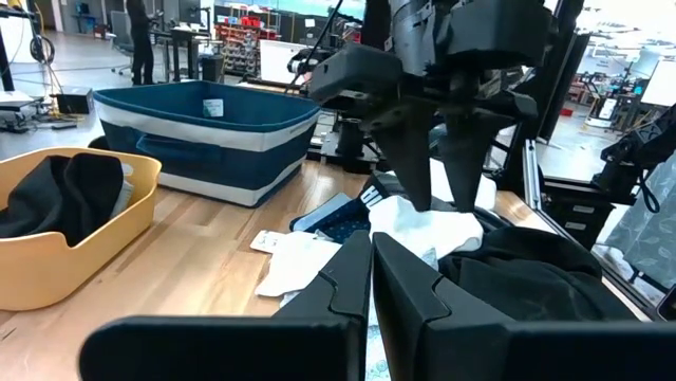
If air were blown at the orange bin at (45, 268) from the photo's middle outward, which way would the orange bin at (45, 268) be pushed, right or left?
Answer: left
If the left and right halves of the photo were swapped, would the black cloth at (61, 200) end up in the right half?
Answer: yes
